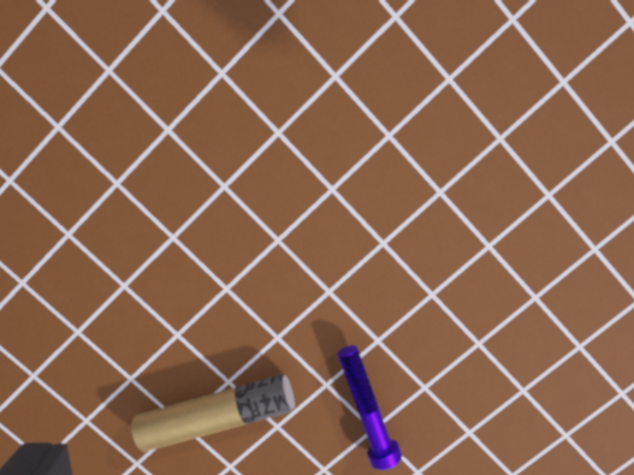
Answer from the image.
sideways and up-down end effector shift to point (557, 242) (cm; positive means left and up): (-4.9, 1.9)
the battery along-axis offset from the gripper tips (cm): 6.3
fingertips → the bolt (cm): 7.1
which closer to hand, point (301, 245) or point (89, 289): point (301, 245)
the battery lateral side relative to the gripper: left
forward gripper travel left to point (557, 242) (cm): 7.2
